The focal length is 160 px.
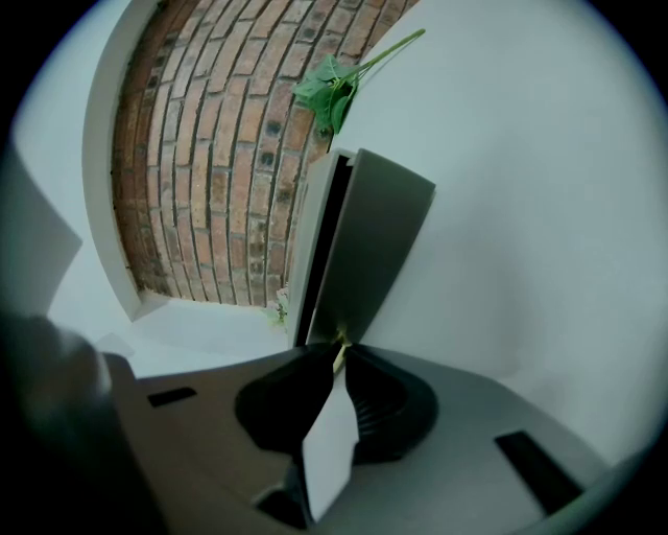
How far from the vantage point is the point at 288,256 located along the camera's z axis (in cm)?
48.1

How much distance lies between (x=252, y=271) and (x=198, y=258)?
0.19 meters

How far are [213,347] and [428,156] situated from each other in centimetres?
65.3

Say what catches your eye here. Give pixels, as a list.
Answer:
- dark slit (319, 251)

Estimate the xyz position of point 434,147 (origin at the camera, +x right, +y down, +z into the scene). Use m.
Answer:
(0.057, -0.070, 0.071)

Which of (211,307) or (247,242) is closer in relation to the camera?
(247,242)

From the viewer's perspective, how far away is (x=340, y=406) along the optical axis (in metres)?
0.15

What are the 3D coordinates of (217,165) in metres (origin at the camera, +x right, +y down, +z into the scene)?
(-0.307, -0.256, 0.299)

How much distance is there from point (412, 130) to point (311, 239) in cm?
11.0

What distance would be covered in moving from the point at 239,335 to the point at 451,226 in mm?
616

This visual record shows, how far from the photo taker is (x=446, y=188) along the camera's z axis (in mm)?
67

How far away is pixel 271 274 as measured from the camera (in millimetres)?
502

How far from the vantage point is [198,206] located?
335mm

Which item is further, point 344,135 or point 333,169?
point 344,135

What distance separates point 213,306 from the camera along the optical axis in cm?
50.1

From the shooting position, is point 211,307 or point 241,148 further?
point 211,307

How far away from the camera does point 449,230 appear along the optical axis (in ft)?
0.21

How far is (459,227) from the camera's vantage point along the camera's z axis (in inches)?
2.37
